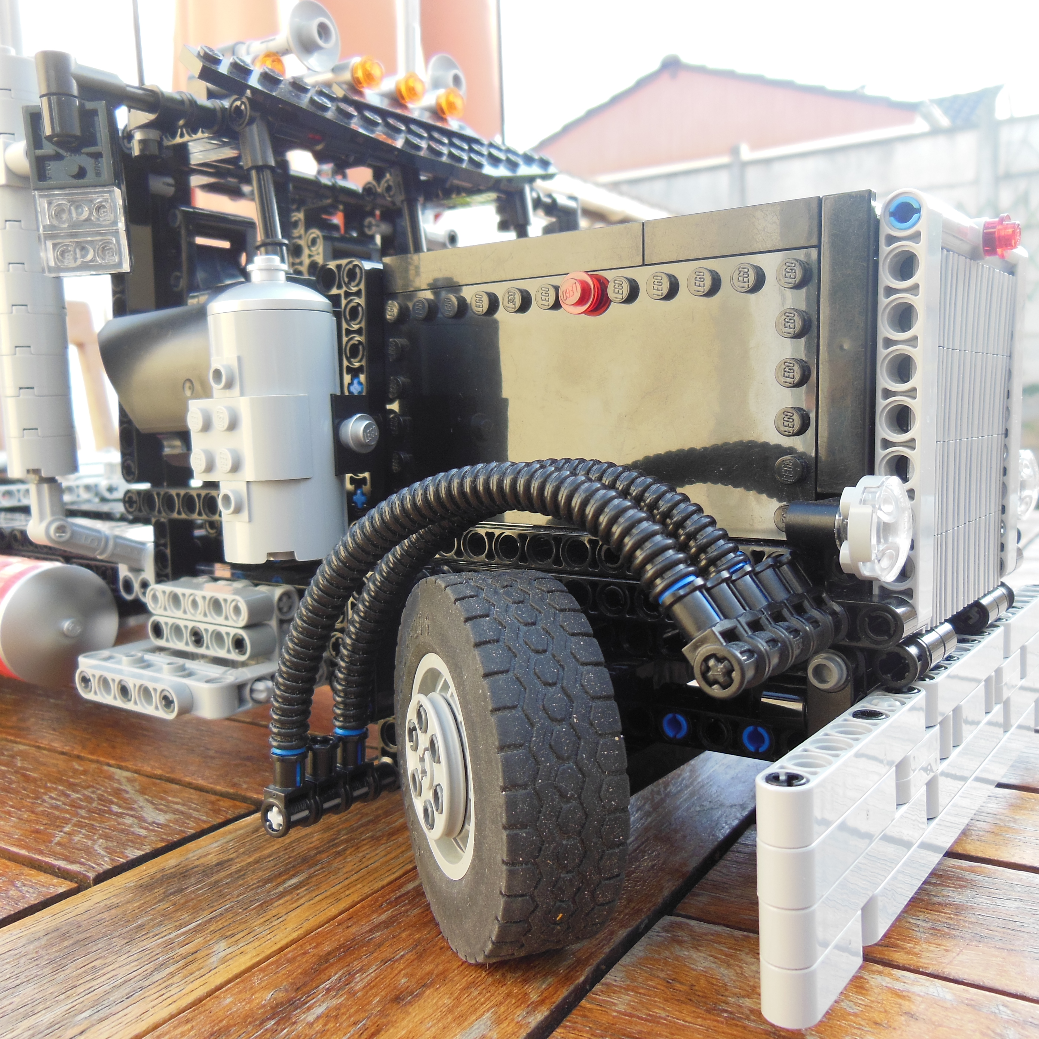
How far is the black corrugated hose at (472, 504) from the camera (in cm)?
16.2
